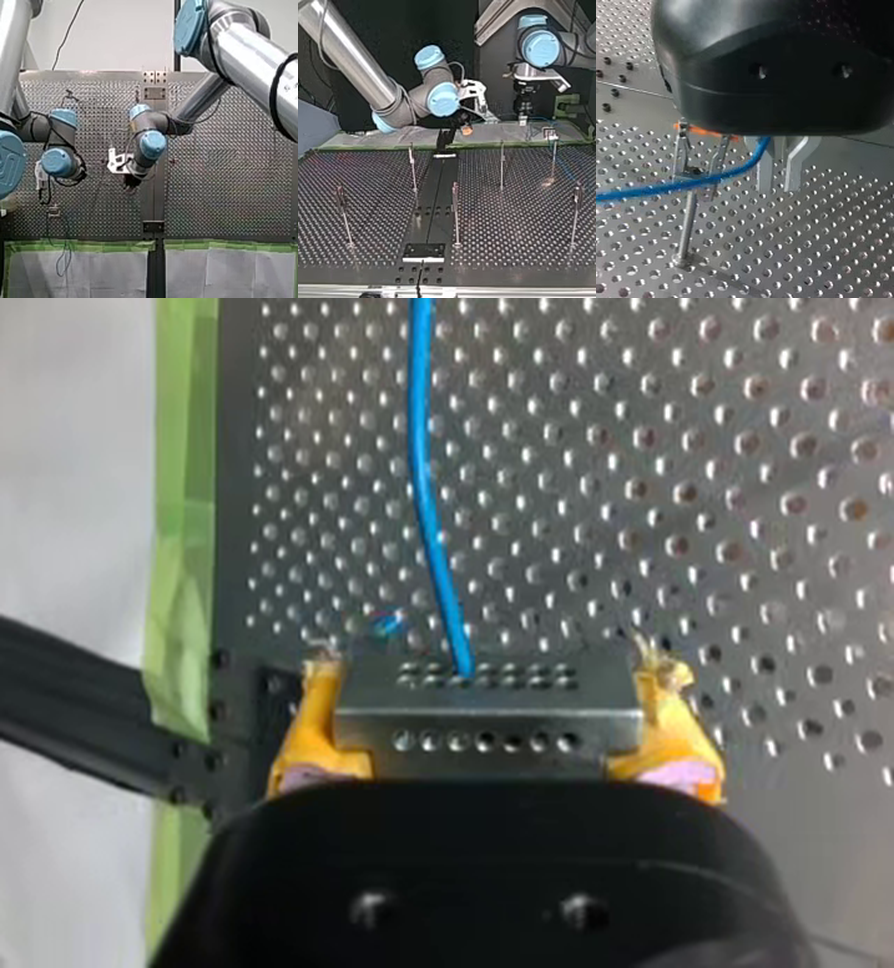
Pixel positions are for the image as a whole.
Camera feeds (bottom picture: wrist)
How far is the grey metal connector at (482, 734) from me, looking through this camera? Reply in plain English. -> Measured from the camera, the grey metal connector at (482, 734) is 11.7 centimetres away.
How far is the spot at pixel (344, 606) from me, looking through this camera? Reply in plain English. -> Measured from the camera, the spot at pixel (344, 606) is 42.1 centimetres away.
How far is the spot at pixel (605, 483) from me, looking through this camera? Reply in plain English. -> Measured from the camera, the spot at pixel (605, 483) is 33.6 centimetres away.
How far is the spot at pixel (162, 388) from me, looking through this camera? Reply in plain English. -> Measured from the camera, the spot at pixel (162, 388) is 48.1 centimetres away.
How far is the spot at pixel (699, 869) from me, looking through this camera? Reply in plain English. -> Measured from the camera, the spot at pixel (699, 869) is 7.7 centimetres away.
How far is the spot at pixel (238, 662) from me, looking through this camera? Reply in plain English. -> Measured from the camera, the spot at pixel (238, 662) is 46.8 centimetres away.
